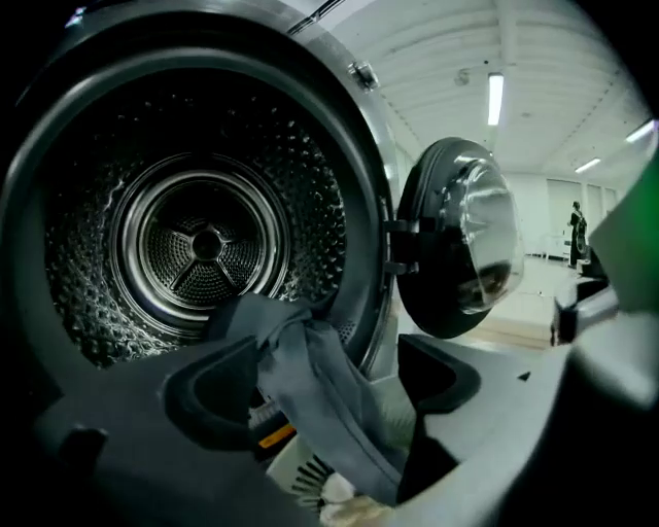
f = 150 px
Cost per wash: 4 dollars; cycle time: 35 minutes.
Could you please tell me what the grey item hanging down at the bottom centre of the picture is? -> A piece of grey fabric
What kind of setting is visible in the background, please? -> A large white indoor room
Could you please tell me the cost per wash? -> The cost per wash is 4 dollars.
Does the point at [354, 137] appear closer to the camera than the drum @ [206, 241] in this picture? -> yes
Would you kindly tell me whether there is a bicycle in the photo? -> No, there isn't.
